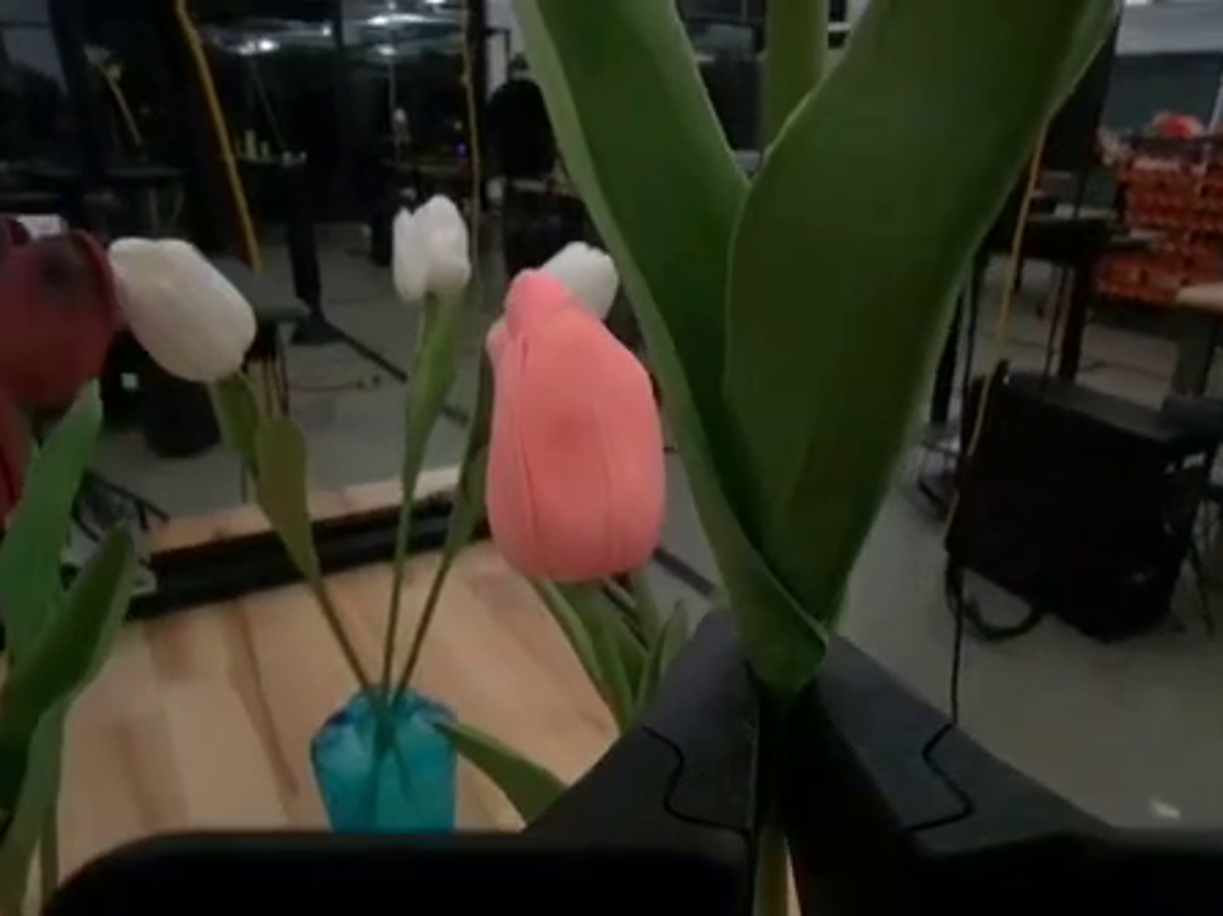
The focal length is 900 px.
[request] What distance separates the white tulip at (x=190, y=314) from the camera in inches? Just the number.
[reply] 10.4
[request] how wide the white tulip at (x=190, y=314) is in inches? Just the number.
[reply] 1.2
